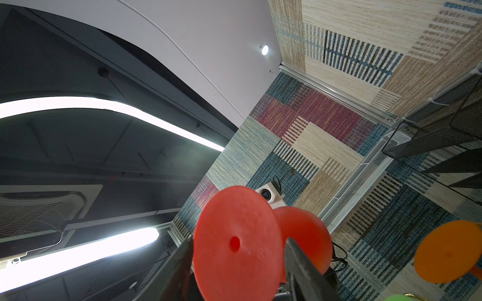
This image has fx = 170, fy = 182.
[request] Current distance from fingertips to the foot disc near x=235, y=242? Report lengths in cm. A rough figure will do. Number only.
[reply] 2
